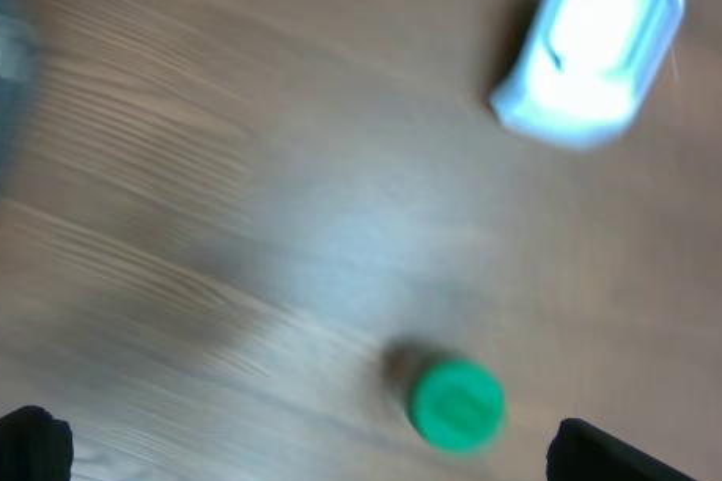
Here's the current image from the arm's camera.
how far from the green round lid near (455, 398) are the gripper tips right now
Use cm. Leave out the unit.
28.7
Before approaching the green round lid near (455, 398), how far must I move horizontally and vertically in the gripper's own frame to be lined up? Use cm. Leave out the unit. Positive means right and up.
(10.4, -17.1)
